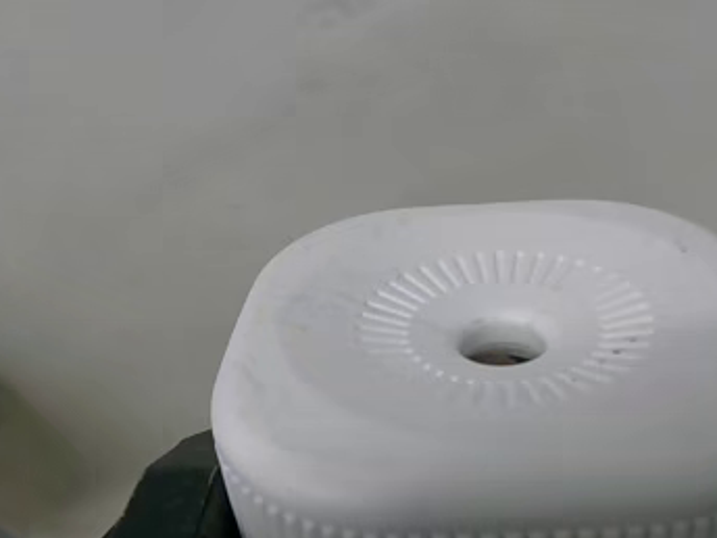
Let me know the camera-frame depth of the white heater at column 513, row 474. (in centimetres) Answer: 6 centimetres
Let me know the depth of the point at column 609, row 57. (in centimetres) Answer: 17 centimetres
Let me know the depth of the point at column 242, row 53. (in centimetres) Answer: 17 centimetres
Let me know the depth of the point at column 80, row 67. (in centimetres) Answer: 17 centimetres
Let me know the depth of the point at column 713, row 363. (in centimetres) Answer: 7 centimetres
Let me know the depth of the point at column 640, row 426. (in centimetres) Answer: 6 centimetres
